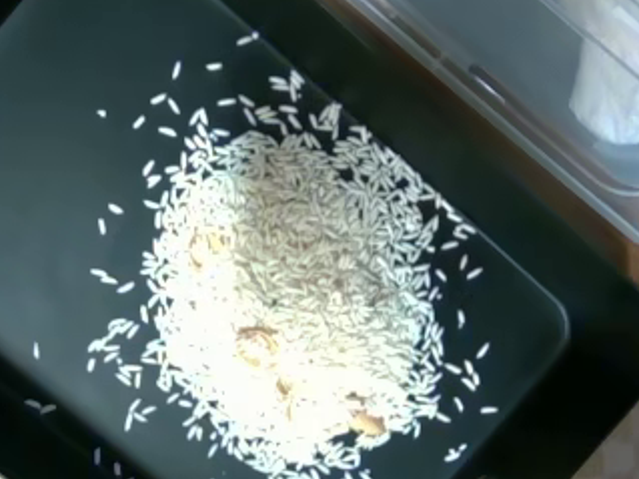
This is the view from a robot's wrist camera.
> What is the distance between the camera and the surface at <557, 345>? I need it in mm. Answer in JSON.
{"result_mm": 272}
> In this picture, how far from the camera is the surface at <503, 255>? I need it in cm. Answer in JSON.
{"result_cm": 26.8}
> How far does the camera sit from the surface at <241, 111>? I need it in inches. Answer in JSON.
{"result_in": 9.8}
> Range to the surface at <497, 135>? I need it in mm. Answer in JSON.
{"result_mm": 267}
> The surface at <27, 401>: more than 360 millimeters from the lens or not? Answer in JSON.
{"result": false}
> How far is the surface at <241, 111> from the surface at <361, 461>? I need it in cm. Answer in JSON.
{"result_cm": 14.4}
